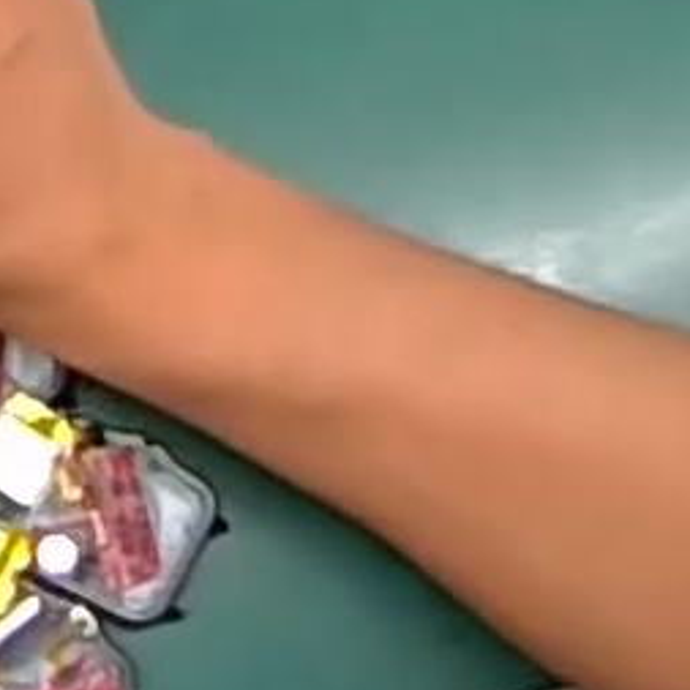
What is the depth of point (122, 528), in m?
0.446
